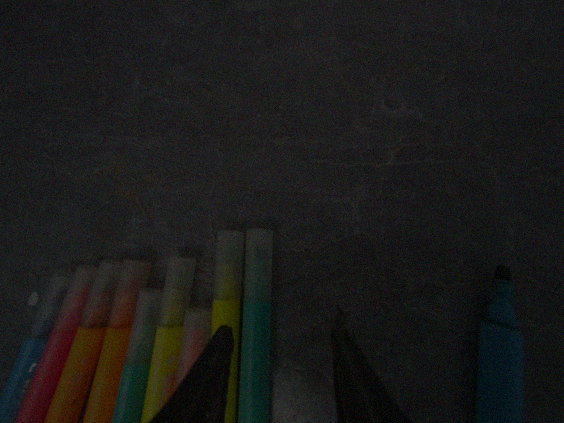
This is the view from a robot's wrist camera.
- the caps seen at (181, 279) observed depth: 13.9cm
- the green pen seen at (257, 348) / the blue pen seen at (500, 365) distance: 10.8cm
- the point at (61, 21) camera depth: 20.7cm
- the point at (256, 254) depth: 13.5cm
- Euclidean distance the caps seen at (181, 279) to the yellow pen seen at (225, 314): 3.3cm
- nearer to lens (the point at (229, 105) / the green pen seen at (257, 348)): The green pen seen at (257, 348)
